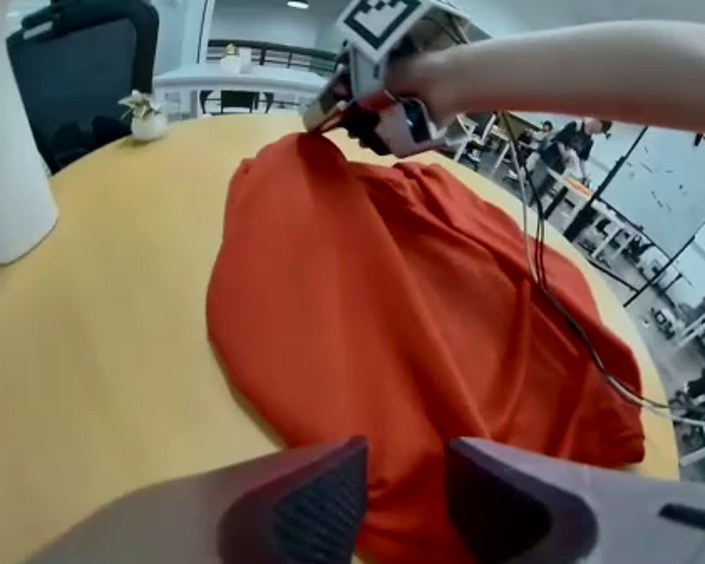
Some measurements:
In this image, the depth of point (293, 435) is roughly twelve centimetres.
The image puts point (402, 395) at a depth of thirteen centimetres.
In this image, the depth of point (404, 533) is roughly eight centimetres.
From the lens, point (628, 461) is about ten centimetres away.
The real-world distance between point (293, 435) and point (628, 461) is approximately twenty-six centimetres.
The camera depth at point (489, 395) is fifteen centimetres.
